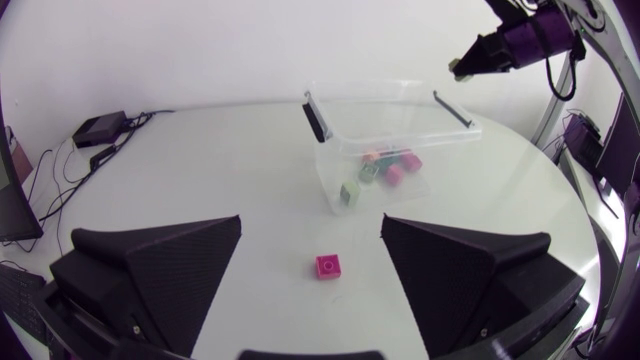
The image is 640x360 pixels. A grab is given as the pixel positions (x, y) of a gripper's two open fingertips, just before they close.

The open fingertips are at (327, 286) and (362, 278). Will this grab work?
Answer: No

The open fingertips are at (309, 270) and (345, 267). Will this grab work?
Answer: Yes

